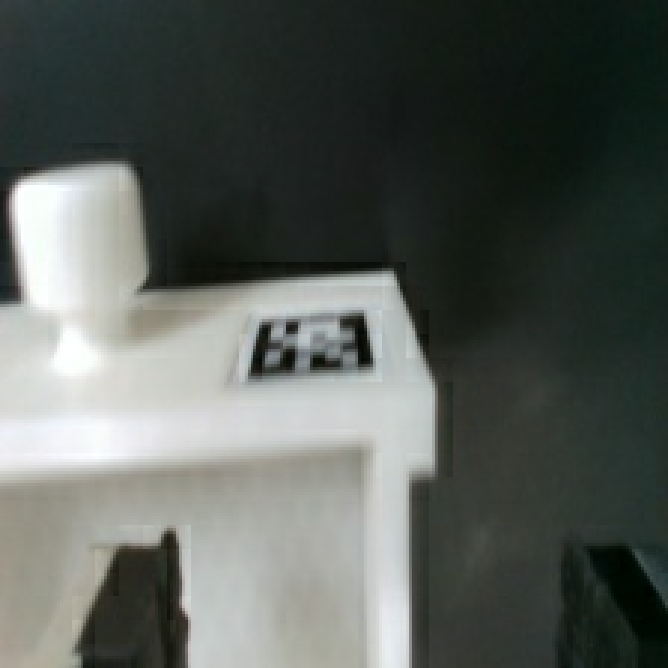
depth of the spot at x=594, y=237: 11.0 centimetres.
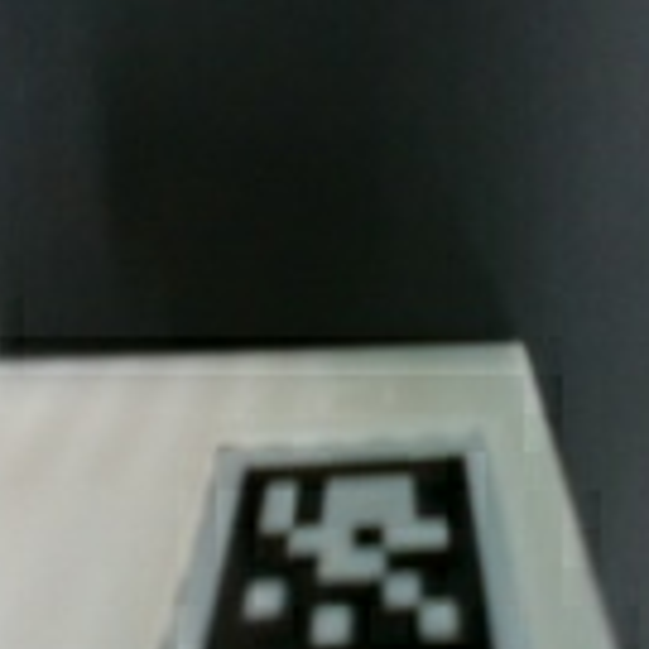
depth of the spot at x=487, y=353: 8.1 centimetres.
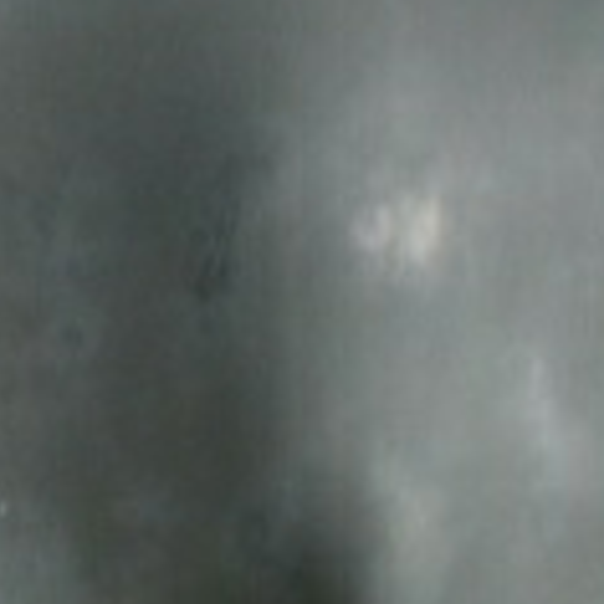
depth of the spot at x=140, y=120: 12.3 centimetres.
